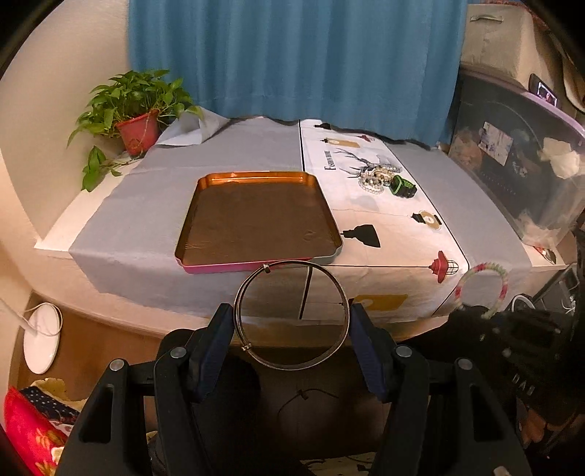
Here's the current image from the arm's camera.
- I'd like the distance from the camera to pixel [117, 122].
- 45.5 cm from the camera.
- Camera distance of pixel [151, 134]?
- Roughly 54.9 cm.
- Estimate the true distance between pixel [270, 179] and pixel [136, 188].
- Approximately 33.7 cm.
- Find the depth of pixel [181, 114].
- Close to 52.6 cm.
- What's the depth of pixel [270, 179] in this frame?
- It's 47.6 cm away.
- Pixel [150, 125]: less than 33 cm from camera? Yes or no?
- no
